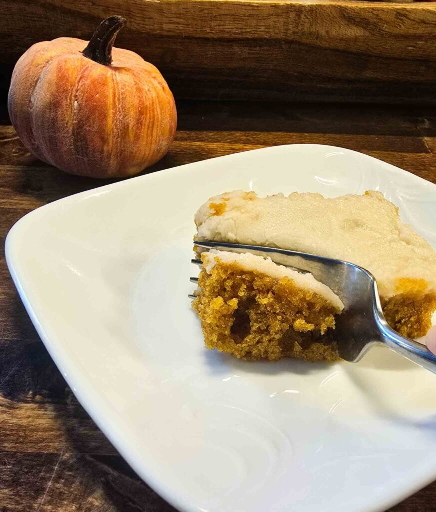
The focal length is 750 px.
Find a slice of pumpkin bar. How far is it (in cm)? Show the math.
Position in the image: (264, 309)
Edge pixels: (199, 284), (332, 337)
Apparent size = √((332 − 199)² + (337 − 284)²) = 143 px
True size ≈ 5.6 cm
Distance = focal length × true size / apparent size = 750 × 5.6 / 143 = 29.4 cm
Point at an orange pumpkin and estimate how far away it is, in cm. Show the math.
Position in the image: (91, 105)
Edge pixels: (13, 75), (173, 137)
Apparent size = √((173 − 13)² + (137 − 75)²) = 172 px
True size ≈ 8.8 cm
Distance = focal length × true size / apparent size = 750 × 8.8 / 172 = 38.4 cm
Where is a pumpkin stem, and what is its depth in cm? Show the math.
Position in the image: (104, 40)
Edge pixels: (93, 60), (117, 16)
Apparent size = √((117 − 93)² + (60 − 16)²) = 50 px
True size ≈ 2.6 cm
Distance = focal length × true size / apparent size = 750 × 2.6 / 50 = 39.0 cm
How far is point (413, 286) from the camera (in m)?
0.290
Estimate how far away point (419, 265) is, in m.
0.297
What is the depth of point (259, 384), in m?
0.286
